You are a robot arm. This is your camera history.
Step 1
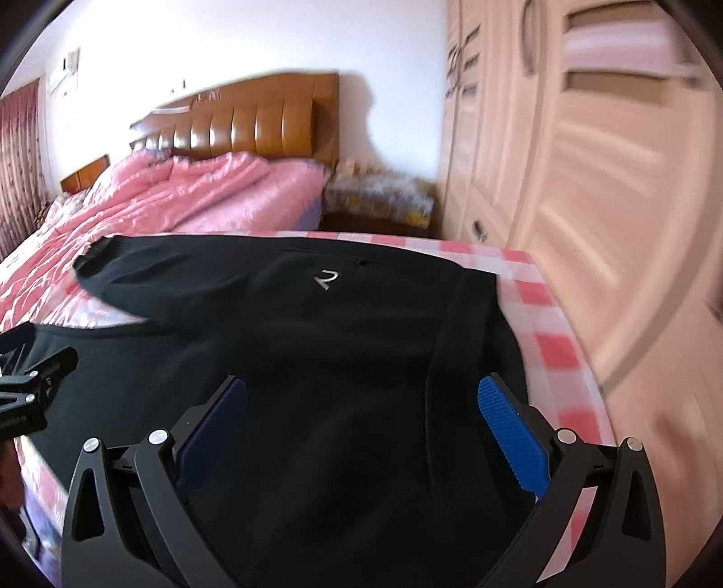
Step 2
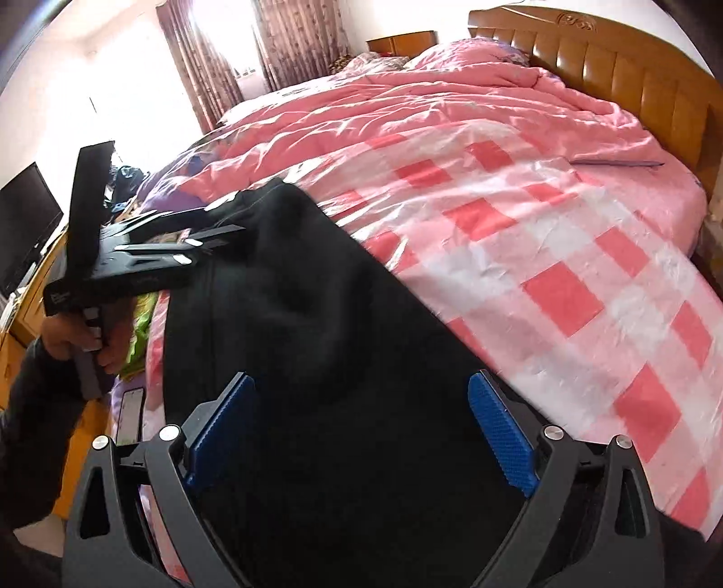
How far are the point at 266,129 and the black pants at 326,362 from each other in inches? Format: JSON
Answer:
{"estimate_in": 28.2}
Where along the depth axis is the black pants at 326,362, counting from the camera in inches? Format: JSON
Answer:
{"estimate_in": 7.1}
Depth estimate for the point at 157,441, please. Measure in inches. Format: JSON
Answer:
{"estimate_in": 2.4}
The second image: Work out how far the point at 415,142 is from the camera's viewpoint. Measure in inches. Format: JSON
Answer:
{"estimate_in": 13.6}
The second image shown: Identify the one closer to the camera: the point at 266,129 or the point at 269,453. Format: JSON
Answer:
{"estimate": "point at 269,453"}
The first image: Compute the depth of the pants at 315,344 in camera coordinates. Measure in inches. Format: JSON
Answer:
{"estimate_in": 10.0}
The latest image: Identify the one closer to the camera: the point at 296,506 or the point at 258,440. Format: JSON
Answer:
{"estimate": "point at 296,506"}
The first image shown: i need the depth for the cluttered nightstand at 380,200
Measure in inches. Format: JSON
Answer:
{"estimate_in": 52.2}
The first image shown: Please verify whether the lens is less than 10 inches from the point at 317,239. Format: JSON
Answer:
{"estimate": false}
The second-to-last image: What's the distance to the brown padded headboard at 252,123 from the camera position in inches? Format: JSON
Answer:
{"estimate_in": 52.3}
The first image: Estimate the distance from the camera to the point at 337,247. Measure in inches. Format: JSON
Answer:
{"estimate_in": 15.7}
